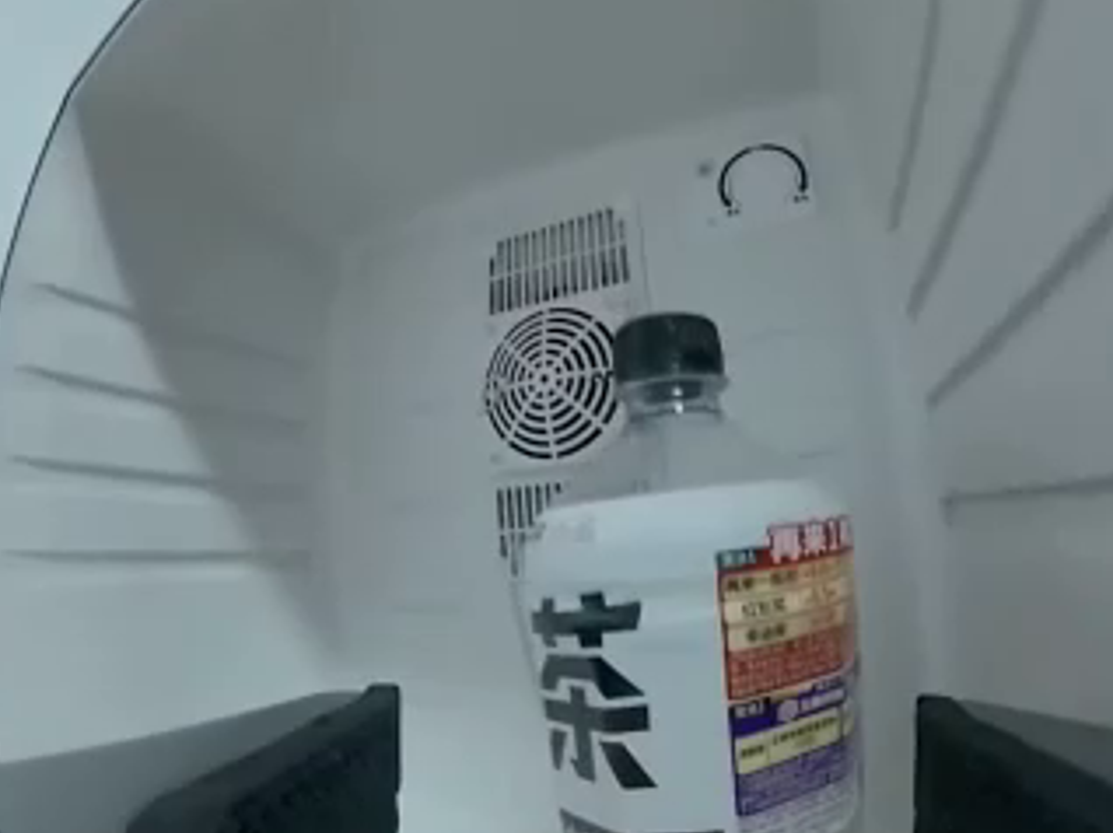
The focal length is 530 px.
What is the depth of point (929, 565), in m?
0.204
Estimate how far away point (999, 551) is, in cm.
14.1
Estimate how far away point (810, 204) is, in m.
0.242
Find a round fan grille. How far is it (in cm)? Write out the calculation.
Pixel: (547, 390)
Edges: (549, 309), (549, 460)
Apparent size = 460 − 309 = 151 px
Actual size ≈ 8.1 cm
Distance = focal length × actual size ÷ apparent size = 530 × 8.1 ÷ 151 = 28.4 cm
